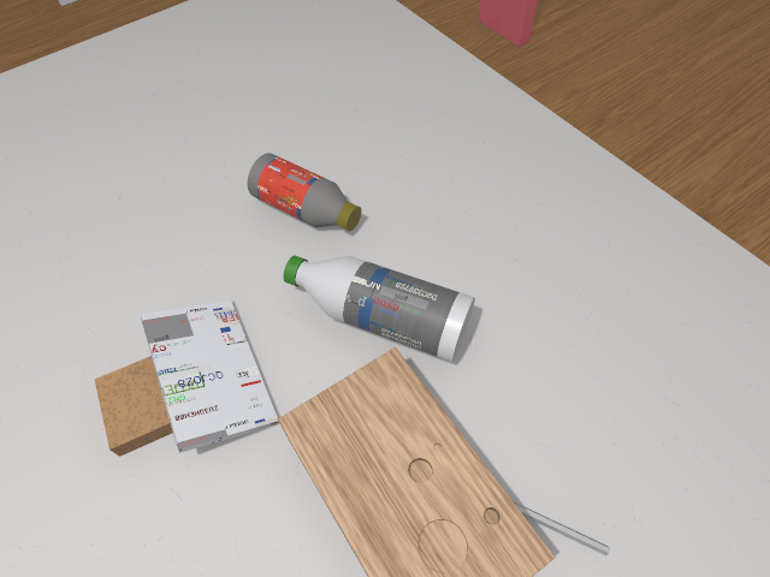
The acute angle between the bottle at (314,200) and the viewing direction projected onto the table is 56°.
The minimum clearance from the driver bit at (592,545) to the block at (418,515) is 8 mm.
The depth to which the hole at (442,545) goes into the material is 3 mm.
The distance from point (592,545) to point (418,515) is 154 mm.
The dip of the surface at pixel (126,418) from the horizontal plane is 0°.
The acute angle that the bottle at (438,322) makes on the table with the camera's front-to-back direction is 65°.
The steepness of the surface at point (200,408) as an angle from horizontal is 23°.
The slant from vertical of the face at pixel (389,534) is 90°.
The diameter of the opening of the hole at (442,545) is 36 mm.
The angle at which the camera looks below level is 57°.
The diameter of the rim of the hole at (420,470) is 19 mm.
